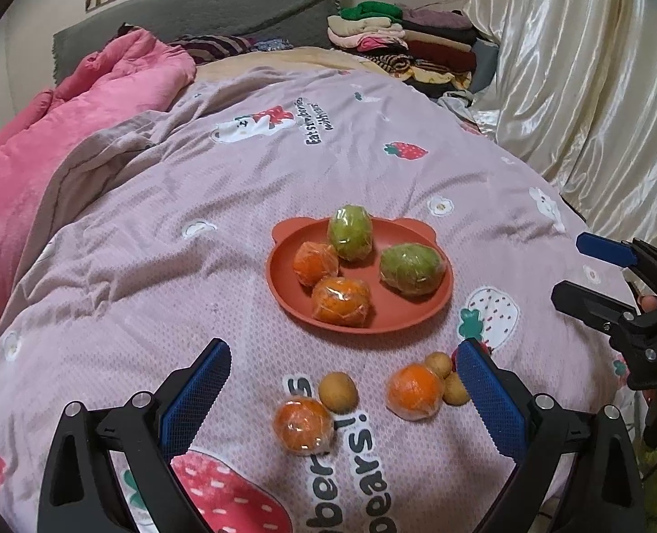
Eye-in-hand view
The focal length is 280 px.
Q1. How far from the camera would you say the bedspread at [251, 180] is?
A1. 30.9 cm.

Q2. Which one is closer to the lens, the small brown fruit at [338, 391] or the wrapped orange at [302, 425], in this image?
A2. The wrapped orange.

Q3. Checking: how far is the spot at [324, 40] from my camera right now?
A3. 147.3 cm.

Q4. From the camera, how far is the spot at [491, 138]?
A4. 112.9 cm.

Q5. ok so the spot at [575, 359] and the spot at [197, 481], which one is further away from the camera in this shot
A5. The spot at [575, 359].

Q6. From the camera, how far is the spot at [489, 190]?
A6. 33.8 cm.

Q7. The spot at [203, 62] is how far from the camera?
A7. 106.1 cm.

